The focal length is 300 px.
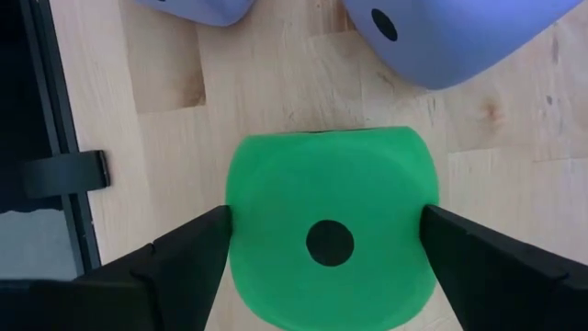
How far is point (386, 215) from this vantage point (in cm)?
10.3

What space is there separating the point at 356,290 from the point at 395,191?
3.8 centimetres

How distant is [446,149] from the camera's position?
0.132 meters

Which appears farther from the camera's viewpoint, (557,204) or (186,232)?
(557,204)

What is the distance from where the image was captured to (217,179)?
0.444 feet

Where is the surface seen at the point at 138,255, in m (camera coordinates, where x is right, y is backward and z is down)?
(-0.036, -0.069, 0.020)

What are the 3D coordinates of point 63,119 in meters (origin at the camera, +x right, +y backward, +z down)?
(-0.099, -0.127, -0.021)

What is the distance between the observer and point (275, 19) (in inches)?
4.67

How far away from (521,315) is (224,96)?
11.8cm

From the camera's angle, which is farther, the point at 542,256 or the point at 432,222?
the point at 432,222

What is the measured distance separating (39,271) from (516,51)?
0.239 metres

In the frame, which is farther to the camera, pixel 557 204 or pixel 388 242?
pixel 557 204

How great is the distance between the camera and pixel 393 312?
107 millimetres

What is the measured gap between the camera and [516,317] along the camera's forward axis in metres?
0.066

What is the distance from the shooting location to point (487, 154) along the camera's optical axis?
13.2 cm

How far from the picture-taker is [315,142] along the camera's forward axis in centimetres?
10.2

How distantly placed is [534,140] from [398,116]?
0.202ft
